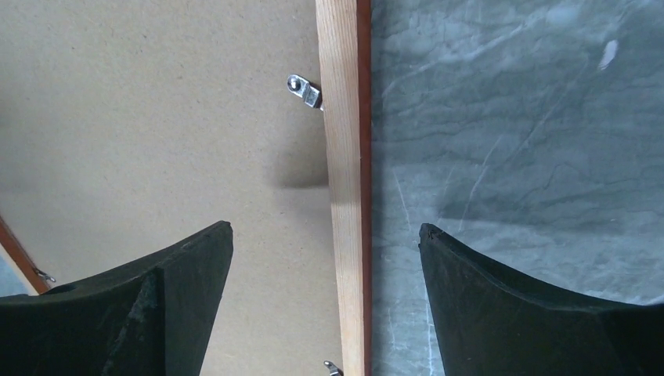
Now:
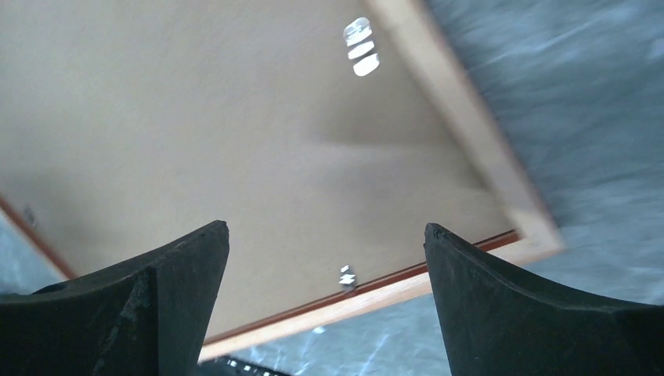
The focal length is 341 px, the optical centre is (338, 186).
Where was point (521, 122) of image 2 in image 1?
[459, 140]
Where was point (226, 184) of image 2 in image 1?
[160, 206]
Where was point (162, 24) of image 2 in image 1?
[56, 34]
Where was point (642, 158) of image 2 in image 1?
[597, 179]
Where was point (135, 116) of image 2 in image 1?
[54, 135]
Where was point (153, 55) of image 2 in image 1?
[56, 69]
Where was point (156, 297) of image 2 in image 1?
on the gripper
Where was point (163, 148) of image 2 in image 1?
[90, 169]
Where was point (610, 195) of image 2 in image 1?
[564, 218]
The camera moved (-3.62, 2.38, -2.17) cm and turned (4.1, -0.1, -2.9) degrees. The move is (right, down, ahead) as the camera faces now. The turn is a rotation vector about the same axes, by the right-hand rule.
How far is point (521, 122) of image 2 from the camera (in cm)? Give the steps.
Same point in image 1: (459, 140)
Lens distortion: small
Without the rotation = (459, 140) rotated by (-4.1, 0.1, 2.9) degrees = (460, 171)
Shift in x = 460 - 521 = -61 px
Pixels from centre = 460 - 338 = 122 px
Depth = (focal length × move right - pixels from centre × move ahead) / shift = (341 × (-3.62) - 122 × (-2.17)) / (-61) = (-1234.42 - (-264.74)) / (-61) = -969.68 / (-61) = 15.9 cm
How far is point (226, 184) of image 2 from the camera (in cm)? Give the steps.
Same point in image 1: (160, 206)
Lens distortion: small
Without the rotation = (160, 206) rotated by (-4.1, 0.1, 2.9) degrees = (158, 221)
Shift in x = 158 - 226 = -68 px
Pixels from centre = 158 - 338 = -180 px
Depth = (focal length × move right - pixels from centre × move ahead) / shift = (341 × (-3.62) - (-180) × (-2.17)) / (-68) = (-1234.42 - 390.6) / (-68) = -1625.02 / (-68) = 23.9 cm
